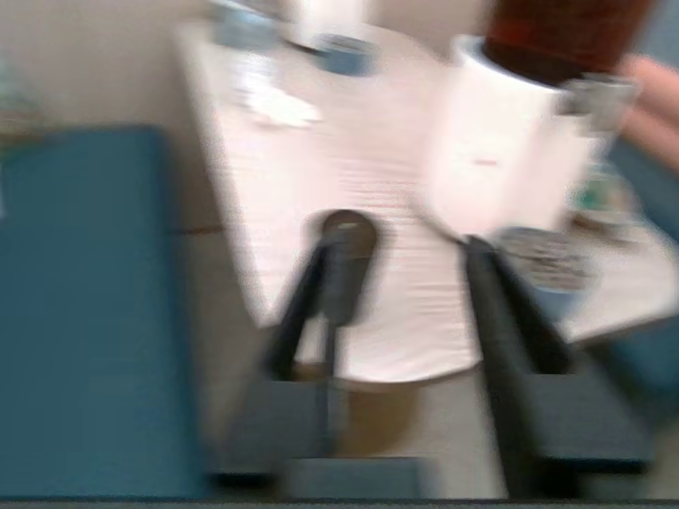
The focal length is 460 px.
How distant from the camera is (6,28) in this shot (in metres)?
1.229

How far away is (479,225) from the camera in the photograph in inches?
25.10

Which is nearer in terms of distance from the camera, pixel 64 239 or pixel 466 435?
pixel 64 239

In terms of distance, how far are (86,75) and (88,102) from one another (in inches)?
3.13

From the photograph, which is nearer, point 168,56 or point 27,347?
point 27,347

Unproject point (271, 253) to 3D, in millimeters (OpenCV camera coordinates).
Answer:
(-87, -2, 623)

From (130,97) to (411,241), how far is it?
3.764 ft

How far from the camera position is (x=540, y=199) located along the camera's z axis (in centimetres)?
58.5

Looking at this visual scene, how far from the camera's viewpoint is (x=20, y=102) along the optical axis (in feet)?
4.063

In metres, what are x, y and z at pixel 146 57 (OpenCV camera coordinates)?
(-0.552, -0.565, 1.368)

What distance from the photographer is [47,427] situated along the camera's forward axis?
724 millimetres

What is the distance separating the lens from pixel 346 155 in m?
0.844

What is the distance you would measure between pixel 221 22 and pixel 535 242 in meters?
1.038

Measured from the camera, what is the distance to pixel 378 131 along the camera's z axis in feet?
3.039

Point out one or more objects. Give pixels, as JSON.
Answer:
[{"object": "cup", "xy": [346, 266]}]

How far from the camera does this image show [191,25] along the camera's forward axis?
4.412ft

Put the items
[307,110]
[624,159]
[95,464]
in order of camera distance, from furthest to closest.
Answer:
[624,159] > [307,110] > [95,464]

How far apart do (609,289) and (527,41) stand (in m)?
0.345
